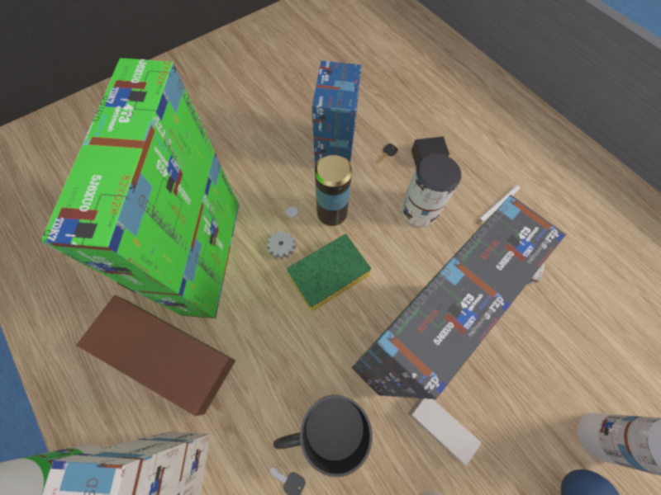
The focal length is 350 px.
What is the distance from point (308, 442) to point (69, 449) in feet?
0.96

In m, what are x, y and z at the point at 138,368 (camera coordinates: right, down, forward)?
(-0.260, 0.164, 0.473)

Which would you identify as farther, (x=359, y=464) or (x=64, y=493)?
(x=359, y=464)

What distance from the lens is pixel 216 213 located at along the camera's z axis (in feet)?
1.65

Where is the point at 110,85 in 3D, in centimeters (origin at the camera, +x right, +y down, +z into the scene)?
(-21.2, -15.6, 33.5)

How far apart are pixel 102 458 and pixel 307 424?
10.06 inches

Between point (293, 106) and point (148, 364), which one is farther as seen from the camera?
point (293, 106)

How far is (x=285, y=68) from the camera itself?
74.4cm

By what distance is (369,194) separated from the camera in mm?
627

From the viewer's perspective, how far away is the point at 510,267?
274 millimetres

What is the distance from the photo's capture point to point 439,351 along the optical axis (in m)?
0.25

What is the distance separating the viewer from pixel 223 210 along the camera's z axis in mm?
534

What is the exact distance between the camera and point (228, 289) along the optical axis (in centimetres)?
55.7

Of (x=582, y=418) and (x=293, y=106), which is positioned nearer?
(x=582, y=418)

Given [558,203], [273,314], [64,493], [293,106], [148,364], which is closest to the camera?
[64,493]

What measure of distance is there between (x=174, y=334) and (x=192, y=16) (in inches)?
26.08

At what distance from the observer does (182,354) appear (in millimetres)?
480

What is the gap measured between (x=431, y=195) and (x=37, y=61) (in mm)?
738

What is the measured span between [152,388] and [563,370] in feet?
1.91

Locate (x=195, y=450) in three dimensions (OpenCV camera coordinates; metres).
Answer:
(-0.164, 0.246, 0.423)

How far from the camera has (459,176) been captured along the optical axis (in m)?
0.50

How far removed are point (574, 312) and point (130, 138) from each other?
64.2 cm

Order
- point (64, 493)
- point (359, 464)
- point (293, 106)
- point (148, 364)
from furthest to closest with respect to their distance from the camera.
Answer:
point (293, 106) > point (148, 364) > point (359, 464) > point (64, 493)
